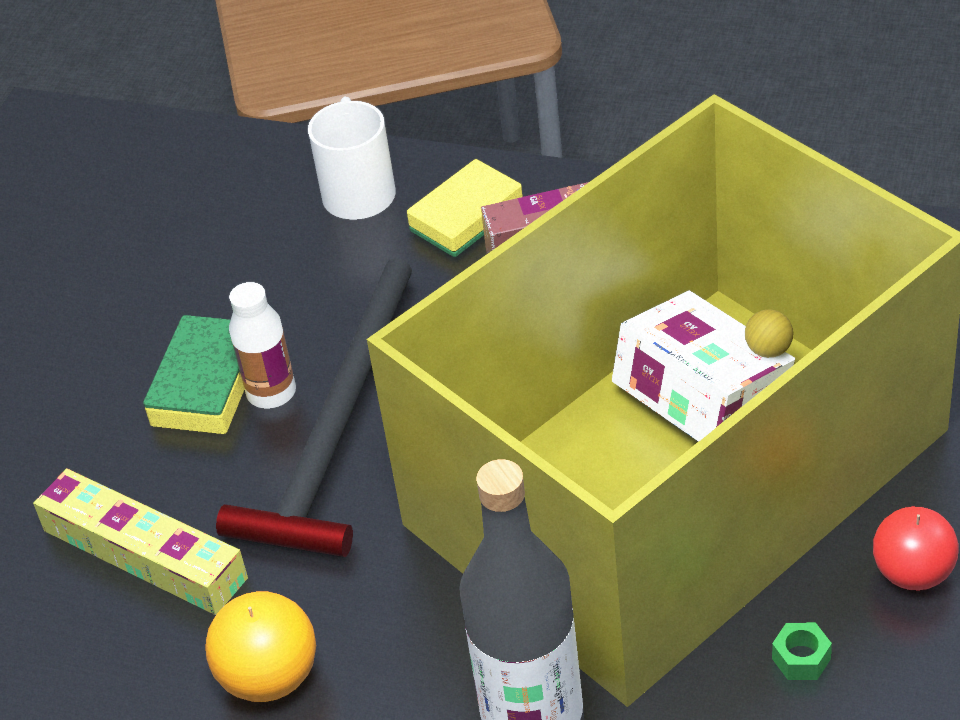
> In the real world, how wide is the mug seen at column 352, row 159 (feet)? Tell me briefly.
Close to 0.2 ft.
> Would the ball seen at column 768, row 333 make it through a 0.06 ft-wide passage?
No
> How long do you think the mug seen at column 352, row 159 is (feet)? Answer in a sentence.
My estimate is 0.4 ft.
